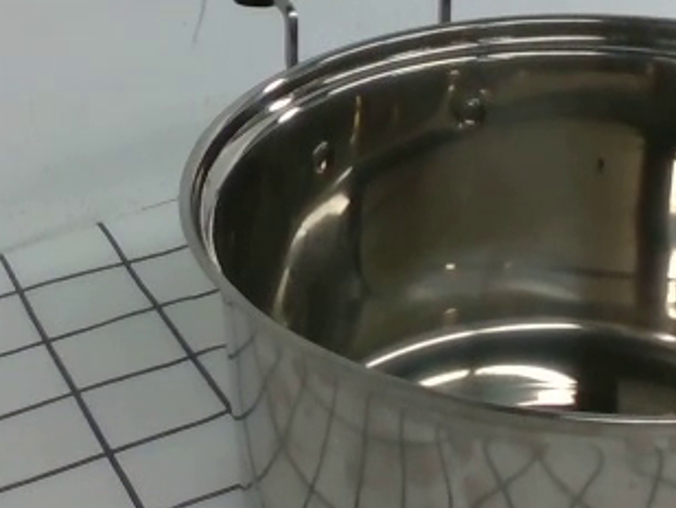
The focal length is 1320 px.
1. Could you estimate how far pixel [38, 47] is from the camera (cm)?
56.6 cm
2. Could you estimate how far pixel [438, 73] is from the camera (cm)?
46.7 cm
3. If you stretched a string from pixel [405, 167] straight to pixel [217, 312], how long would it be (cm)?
12.6 cm
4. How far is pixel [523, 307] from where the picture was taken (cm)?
50.7 cm
